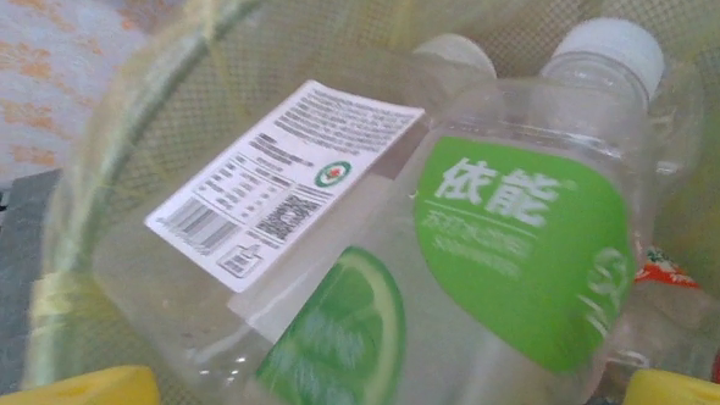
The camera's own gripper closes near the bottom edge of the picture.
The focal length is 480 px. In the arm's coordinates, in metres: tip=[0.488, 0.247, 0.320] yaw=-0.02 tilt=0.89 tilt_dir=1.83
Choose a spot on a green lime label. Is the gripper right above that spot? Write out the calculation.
Green lime label: pixel (483, 276)
Going straight down, the gripper lands at: (392, 390)
Offset right in the image ≈ 0.020 m
Offset up in the image ≈ 0.021 m
Image right, in the arm's axes = (cos(yaw), sin(yaw)) = (cos(-0.02), sin(-0.02)) = (1.000, -0.020)
Image up, in the arm's axes = (-sin(yaw), cos(yaw)) = (0.020, 1.000)
Move = offset right * image right + offset up * image up = 0.020 * (1.000, -0.020) + 0.021 * (0.020, 1.000) = (0.020, 0.021) m
New position = tip + move = (0.488, 0.247) + (0.020, 0.021) = (0.508, 0.268) m
Length of the move = sqrt(0.020^2 + 0.021^2) = 0.029 m
Lined up (within 0.02 m)? 0.029 >= 0.02, so no
